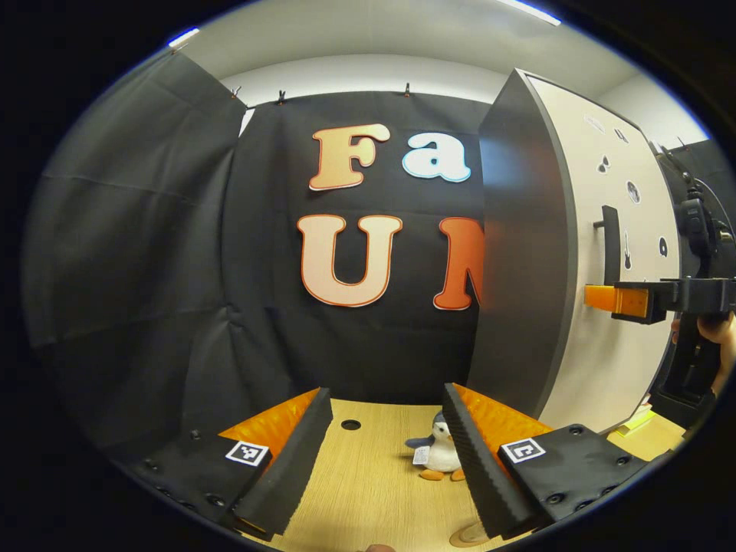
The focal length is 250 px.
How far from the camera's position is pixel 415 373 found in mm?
678

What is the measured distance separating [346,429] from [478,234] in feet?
2.36

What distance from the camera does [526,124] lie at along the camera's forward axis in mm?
275

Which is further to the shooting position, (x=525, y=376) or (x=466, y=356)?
(x=466, y=356)

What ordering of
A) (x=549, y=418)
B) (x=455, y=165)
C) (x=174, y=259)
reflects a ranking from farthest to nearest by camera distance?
(x=455, y=165), (x=174, y=259), (x=549, y=418)

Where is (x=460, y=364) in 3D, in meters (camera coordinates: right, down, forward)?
(0.274, 0.302, 0.653)

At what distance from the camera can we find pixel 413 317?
67.5 centimetres

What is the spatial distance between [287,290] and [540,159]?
758 mm

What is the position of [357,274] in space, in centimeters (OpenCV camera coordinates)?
(-3.0, -0.6, 70.8)

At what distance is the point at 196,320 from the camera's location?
23.56 inches

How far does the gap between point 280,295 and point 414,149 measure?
0.71 metres

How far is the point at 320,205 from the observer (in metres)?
0.73

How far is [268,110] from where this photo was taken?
0.75 meters

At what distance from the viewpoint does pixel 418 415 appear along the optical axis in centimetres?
61.6

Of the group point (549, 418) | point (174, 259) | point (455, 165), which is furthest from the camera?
point (455, 165)

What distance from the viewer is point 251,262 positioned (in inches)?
29.23

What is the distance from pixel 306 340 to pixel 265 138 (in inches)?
33.32

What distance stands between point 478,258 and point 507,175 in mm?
300

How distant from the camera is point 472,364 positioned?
541mm

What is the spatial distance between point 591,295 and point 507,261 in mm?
225

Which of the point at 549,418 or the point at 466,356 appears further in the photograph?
the point at 466,356

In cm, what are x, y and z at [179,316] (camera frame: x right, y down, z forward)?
(-54.5, 12.7, 54.1)

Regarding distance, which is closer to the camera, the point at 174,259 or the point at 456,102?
the point at 174,259
